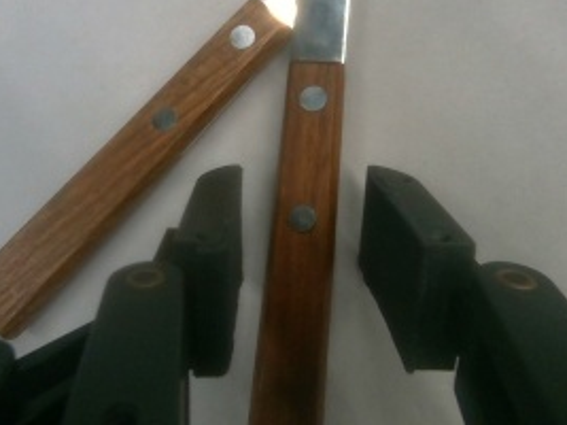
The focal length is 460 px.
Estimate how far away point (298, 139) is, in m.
0.104
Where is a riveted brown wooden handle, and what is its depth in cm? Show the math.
Position in the image: (7, 292)
Edges: (105, 145), (147, 187)
Size in pixels = sqrt((147 - 105)**2 + (187 - 145)**2) = 59 px
Physical size ~ 1.4 cm
Depth = focal length * physical size / size in pixels = 460 * 1.4 / 59 = 10.9 cm
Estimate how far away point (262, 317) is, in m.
0.101
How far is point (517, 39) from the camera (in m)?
0.119
